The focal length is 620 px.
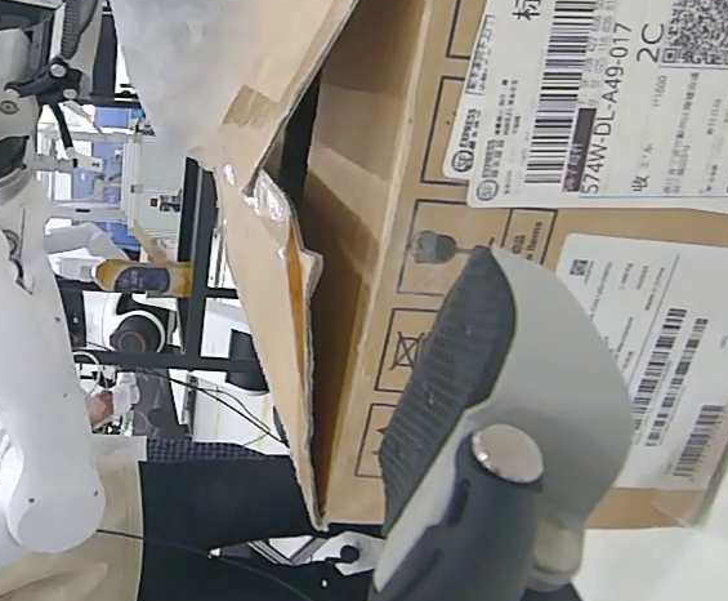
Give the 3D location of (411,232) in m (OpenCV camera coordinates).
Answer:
(0.015, -0.022, 0.214)

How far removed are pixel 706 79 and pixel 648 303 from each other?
7.8 centimetres

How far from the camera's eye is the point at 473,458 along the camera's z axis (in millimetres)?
80

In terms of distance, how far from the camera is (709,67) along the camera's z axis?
218mm

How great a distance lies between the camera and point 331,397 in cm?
25.0

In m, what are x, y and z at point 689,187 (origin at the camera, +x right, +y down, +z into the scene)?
(0.106, -0.038, 0.236)

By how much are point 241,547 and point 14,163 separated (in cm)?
84.8

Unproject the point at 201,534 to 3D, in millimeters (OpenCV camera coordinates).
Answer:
(-253, 374, 1012)

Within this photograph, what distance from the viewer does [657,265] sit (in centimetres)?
24.6

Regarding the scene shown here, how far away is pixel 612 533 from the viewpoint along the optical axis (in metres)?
0.36

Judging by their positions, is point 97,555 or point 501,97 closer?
point 501,97

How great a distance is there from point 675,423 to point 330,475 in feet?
0.44

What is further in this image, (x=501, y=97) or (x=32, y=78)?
(x=32, y=78)

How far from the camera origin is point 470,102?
200 mm

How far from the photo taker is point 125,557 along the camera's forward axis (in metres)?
0.90

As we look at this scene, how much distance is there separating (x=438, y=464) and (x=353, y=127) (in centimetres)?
17.3

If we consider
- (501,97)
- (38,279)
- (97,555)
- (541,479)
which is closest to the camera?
(541,479)

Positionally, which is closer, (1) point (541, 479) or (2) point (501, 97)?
(1) point (541, 479)

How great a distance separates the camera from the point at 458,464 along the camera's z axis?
0.08 m

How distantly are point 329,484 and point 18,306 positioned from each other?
12.16 inches

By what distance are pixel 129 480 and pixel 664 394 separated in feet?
2.85

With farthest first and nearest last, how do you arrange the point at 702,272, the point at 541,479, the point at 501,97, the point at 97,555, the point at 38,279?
1. the point at 97,555
2. the point at 38,279
3. the point at 702,272
4. the point at 501,97
5. the point at 541,479

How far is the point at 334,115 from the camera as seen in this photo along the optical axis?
253 mm
